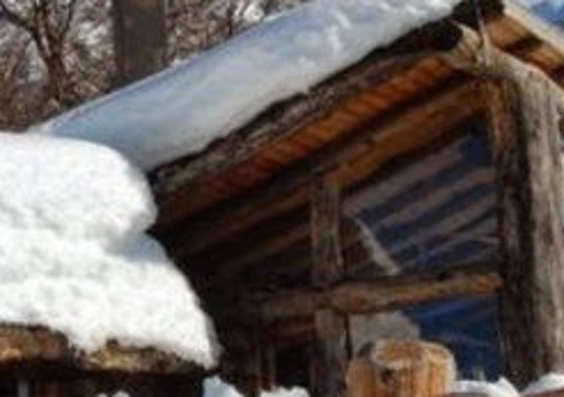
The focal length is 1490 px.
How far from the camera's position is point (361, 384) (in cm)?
271

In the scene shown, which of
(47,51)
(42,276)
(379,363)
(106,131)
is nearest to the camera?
(379,363)

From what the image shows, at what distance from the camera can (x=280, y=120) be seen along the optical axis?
9229 mm

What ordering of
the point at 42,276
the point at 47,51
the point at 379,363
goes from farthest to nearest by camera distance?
the point at 47,51
the point at 42,276
the point at 379,363

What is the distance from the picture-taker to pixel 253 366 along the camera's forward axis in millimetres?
12171

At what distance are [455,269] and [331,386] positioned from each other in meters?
1.20

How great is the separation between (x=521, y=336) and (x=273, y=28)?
98.4 inches

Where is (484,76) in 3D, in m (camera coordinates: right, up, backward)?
(1.25, 0.75, -9.28)

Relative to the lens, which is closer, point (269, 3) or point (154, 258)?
point (154, 258)

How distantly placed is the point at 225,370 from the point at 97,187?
3.13 m

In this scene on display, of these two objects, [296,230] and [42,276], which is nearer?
[42,276]

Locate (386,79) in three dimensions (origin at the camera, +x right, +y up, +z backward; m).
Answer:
(0.64, 0.73, -9.17)

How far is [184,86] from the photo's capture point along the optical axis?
32.3ft

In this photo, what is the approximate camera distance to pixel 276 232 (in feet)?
37.3

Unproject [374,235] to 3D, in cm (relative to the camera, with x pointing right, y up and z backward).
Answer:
(89, -35, -1433)

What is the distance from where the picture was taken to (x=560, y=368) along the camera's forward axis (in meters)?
8.95

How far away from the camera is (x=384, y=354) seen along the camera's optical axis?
8.85ft

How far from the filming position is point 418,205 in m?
13.5

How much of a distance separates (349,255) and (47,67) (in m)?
8.62

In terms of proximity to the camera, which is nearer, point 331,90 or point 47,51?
point 331,90

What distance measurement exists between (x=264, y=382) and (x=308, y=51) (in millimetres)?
3884

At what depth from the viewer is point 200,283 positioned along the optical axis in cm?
1126

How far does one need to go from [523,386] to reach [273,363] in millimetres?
4043
